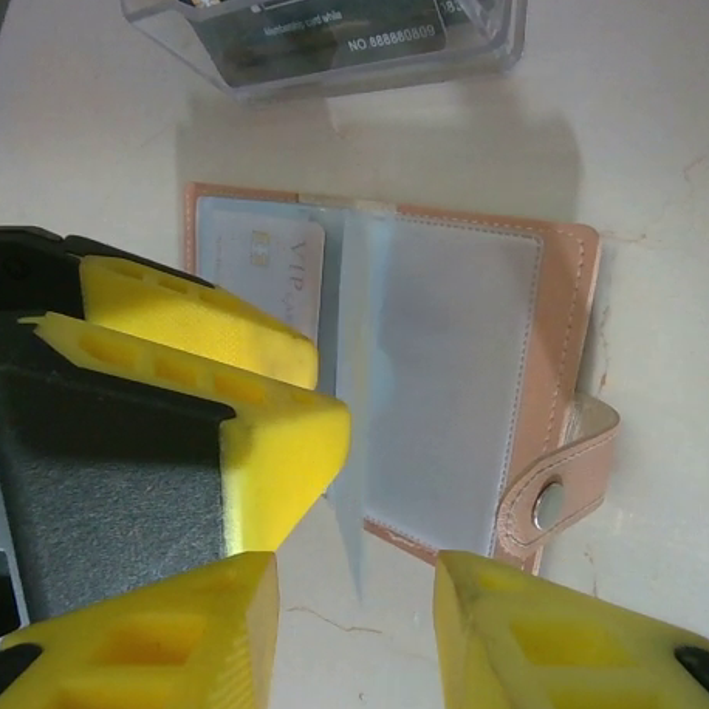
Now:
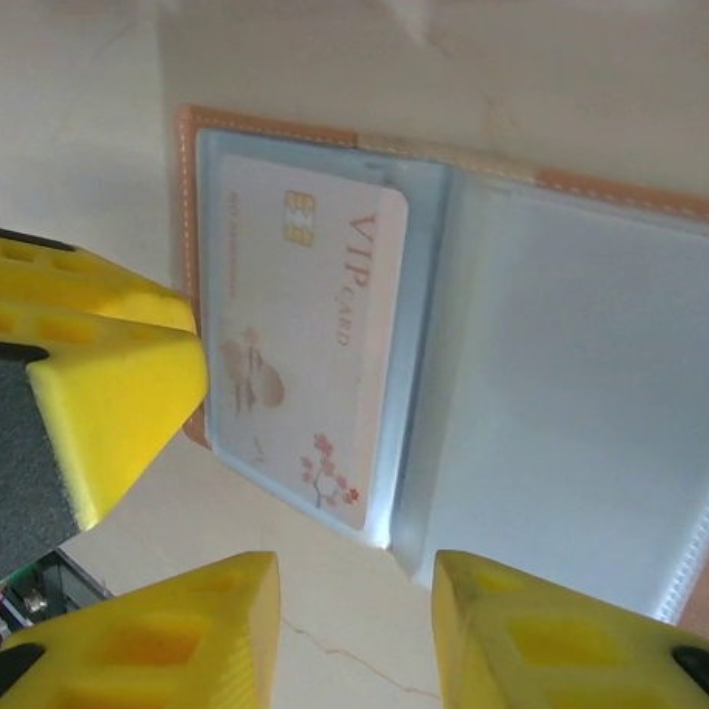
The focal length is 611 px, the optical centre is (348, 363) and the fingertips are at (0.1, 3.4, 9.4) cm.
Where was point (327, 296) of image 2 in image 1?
[277, 300]
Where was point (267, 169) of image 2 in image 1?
[239, 217]
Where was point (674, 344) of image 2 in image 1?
[480, 308]
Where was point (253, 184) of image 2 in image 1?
[231, 229]
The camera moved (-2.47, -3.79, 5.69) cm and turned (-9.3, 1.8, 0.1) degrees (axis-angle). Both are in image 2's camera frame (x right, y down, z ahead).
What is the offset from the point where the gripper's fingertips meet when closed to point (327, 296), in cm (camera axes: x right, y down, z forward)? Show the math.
Same point in image 1: (277, 300)
Lens distortion: small
Without the rotation = (277, 300) rotated by (9.3, -1.8, -0.1) degrees = (255, 197)
Disparity in y = 197 - 296 = -99 px
Pixels from centre = 197 - 363 = -166 px
Depth = (focal length · move down - pixels from centre · move ahead) / disparity = (611 · (-3.79) - (-166) · 5.69) / (-99) = (-2315.69 - (-944.54)) / (-99) = -1371.15 / (-99) = 13.9 cm
Right of the camera = (x - centre x) · depth / focal length = (327 - 348) · 13.9 / 611 = -0.5 cm
Down from the camera = (y - centre y) · depth / focal length = (296 - 363) · 13.9 / 611 = -1.5 cm
From the fingertips = (right, down, depth) - fingertips = (-0.5, -1.5, 13.9) - (0.1, 3.4, 9.4) = (-0.6, -4.9, 4.5) cm
Between the fingers? no
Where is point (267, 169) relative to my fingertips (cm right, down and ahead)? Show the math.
Same point in image 1: (239, 217)
Lens distortion: small
Without the rotation = (239, 217) rotated by (9.3, -1.8, -0.1) degrees = (212, 106)
Disparity in y = 106 - 169 = -63 px
Pixels from centre = 106 - 363 = -257 px
Depth = (focal length · move down - pixels from centre · move ahead) / disparity = (611 · (-3.79) - (-257) · 5.69) / (-63) = (-2315.69 - (-1462.33)) / (-63) = -853.36 / (-63) = 13.5 cm
Right of the camera = (x - centre x) · depth / focal length = (267 - 348) · 13.5 / 611 = -1.8 cm
Down from the camera = (y - centre y) · depth / focal length = (169 - 363) · 13.5 / 611 = -4.3 cm
From the fingertips = (right, down, depth) - fingertips = (-1.8, -4.3, 13.5) - (0.1, 3.4, 9.4) = (-1.9, -7.7, 4.1) cm
Between the fingers? no
